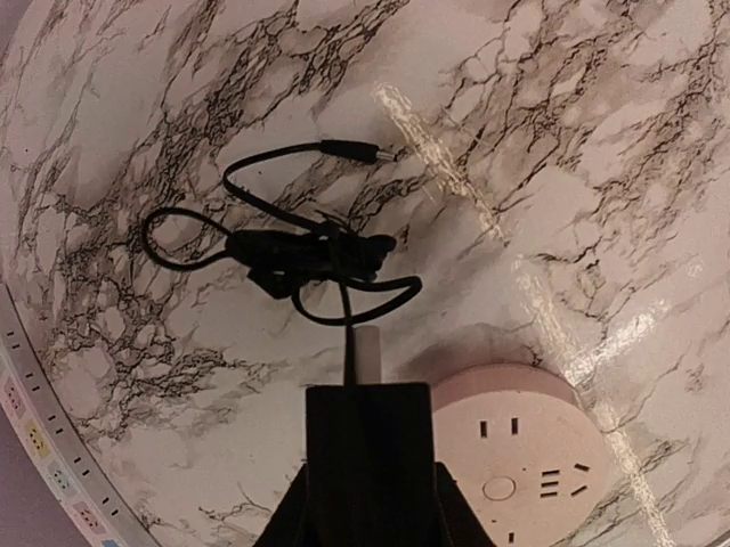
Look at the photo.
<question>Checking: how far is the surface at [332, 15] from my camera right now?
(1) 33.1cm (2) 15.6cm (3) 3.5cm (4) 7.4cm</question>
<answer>(2) 15.6cm</answer>
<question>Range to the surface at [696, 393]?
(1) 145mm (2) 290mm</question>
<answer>(1) 145mm</answer>
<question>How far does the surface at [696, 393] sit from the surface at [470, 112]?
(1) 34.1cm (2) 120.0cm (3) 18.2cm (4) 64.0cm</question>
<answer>(3) 18.2cm</answer>
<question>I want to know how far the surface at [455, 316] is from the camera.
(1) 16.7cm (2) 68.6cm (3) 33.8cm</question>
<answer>(1) 16.7cm</answer>
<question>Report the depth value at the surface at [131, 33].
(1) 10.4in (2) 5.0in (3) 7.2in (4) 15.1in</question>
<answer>(3) 7.2in</answer>
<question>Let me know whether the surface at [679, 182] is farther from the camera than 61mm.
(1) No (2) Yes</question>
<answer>(2) Yes</answer>
